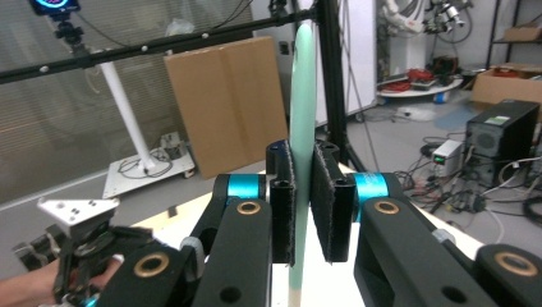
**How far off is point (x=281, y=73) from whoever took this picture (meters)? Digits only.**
2.459

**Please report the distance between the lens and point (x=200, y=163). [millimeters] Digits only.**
2077

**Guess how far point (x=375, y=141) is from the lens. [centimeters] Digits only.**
221.0

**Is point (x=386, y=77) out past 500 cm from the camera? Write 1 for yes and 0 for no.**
0

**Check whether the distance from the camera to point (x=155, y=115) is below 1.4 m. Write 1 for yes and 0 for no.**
0

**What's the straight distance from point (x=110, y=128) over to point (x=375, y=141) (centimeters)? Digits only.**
216.7

